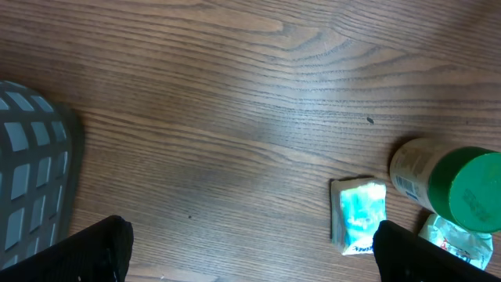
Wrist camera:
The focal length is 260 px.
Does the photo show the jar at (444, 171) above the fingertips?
Yes.
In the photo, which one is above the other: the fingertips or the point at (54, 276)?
In the photo, the fingertips are above the point at (54, 276).
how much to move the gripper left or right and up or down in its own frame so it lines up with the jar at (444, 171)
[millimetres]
The in-plane displacement from the gripper axis to the jar at (444, 171) amounts to 154 mm to the right and 38 mm down.
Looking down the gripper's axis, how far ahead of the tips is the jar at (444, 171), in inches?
Around 3.9 in forward.
